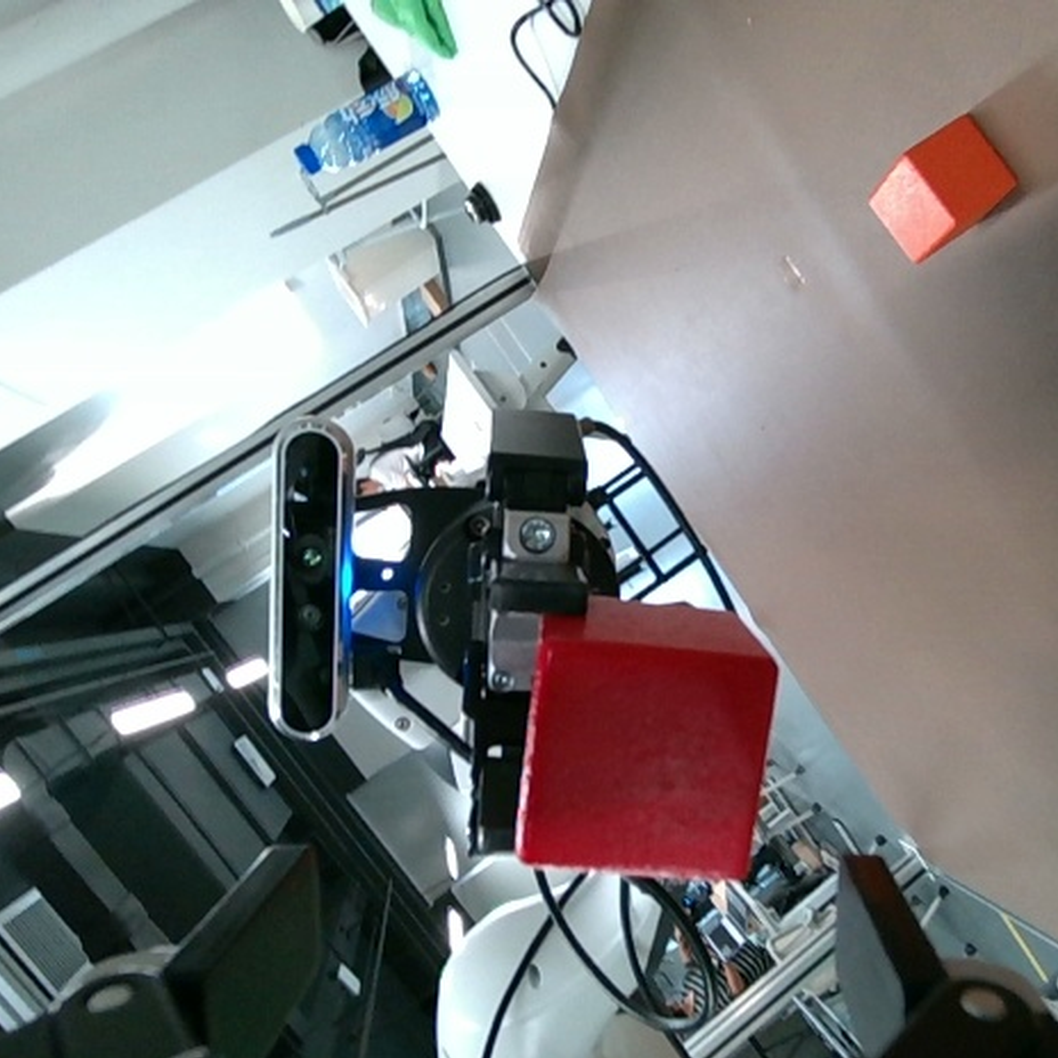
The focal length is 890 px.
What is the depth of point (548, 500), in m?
0.283
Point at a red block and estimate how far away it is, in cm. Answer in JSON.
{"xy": [650, 696], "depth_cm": 22.4}
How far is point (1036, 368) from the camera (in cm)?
55.4
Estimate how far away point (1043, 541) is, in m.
0.657
